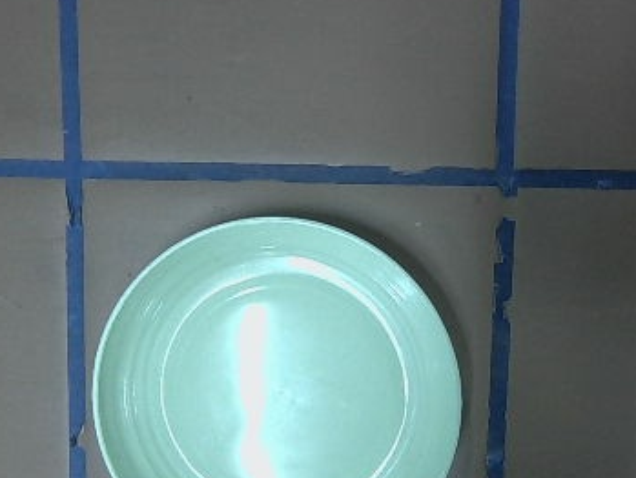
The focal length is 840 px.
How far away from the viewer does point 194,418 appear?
48.1 centimetres

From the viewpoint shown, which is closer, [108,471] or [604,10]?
[604,10]

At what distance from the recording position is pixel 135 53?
1.571ft

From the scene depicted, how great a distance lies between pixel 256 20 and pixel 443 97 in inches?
4.33

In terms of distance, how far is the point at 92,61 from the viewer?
0.482 metres

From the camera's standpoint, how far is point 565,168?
0.458 metres

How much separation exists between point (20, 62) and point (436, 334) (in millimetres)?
275

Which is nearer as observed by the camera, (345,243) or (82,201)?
(345,243)

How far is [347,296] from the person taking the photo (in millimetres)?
466

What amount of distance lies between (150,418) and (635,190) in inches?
11.73

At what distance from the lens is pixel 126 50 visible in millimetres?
479

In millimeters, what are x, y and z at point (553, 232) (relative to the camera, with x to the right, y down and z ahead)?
(129, -4, 461)

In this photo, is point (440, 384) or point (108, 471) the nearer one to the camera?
point (440, 384)

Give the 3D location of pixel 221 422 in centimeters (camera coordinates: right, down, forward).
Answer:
(-5.5, 10.5, 48.0)

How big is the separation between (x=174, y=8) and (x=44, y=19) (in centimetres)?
7.3

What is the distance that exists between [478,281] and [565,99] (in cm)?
10.9

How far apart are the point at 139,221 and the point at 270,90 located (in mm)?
104

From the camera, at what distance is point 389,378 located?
0.469m

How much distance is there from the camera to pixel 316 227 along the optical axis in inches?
17.69

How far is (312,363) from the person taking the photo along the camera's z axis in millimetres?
473

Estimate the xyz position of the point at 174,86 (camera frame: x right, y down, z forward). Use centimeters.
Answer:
(-7.9, -8.3, 47.8)
